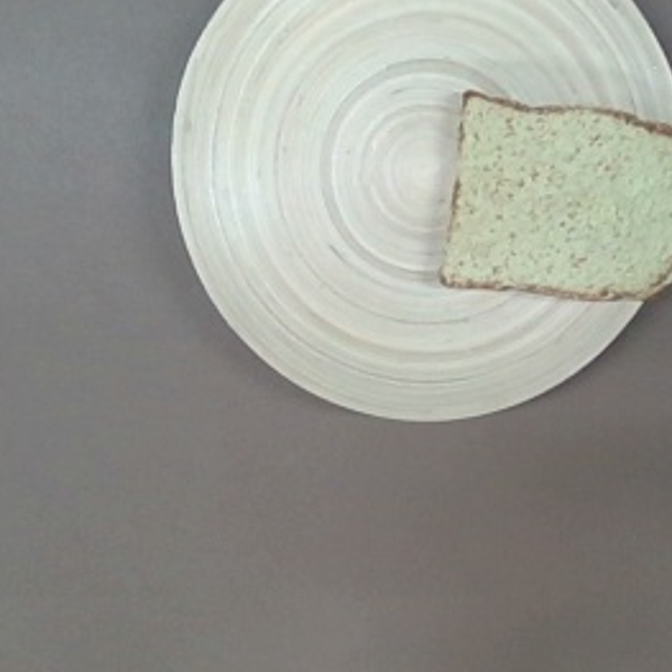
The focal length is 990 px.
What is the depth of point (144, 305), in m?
0.651
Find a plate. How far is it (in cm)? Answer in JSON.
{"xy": [328, 72], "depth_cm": 59.8}
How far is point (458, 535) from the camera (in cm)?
67.2
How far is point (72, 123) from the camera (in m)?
0.629
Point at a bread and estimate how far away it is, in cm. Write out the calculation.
Location: (573, 200)
Edges: (561, 296), (586, 108)
Span in pixels = sqrt((586 - 561)**2 + (296 - 108)**2) = 190 px
Real span ~ 10.9 cm
Distance from the camera = focal length * real span / span in pixels = 990 * 10.9 / 190 = 56.8 cm
